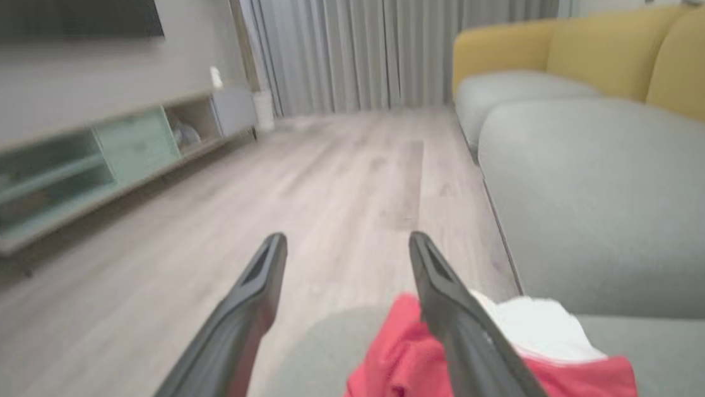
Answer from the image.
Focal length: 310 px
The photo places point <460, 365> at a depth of 0.067 m.
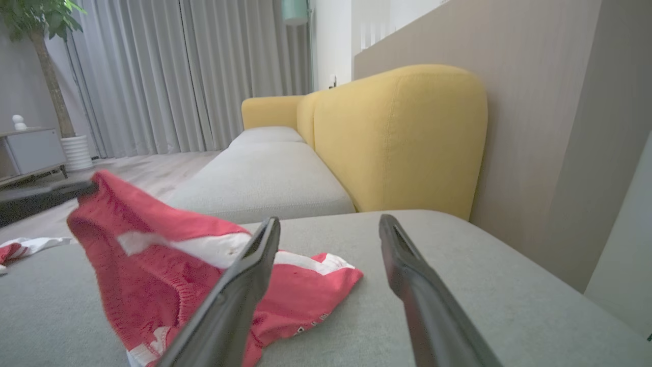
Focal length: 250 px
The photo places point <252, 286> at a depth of 0.082 m.
